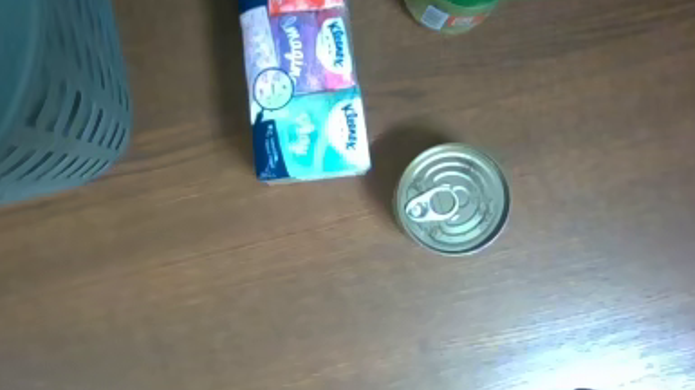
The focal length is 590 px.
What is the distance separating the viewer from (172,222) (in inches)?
16.76

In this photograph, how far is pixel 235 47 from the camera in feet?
1.429

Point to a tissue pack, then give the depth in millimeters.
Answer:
(300, 37), 380 millimeters

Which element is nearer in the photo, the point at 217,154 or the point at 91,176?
the point at 91,176

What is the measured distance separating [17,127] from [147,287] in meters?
0.289

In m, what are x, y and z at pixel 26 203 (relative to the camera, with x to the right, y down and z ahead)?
(-0.245, 0.006, 0.417)

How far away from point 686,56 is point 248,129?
0.320 meters

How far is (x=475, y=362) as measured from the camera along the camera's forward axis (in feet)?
1.437

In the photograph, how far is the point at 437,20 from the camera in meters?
0.419

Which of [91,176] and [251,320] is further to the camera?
[251,320]

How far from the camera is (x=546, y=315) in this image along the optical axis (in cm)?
44.3

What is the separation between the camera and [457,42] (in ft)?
1.469

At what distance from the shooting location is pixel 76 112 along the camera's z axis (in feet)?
0.848

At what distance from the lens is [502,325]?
441mm

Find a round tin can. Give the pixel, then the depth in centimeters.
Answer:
(452, 199), 41.1 centimeters

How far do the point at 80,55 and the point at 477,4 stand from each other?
243 millimetres

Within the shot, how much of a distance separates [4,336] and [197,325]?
0.150m

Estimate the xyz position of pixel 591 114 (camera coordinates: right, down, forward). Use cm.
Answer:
(17.3, -5.8, 45.2)
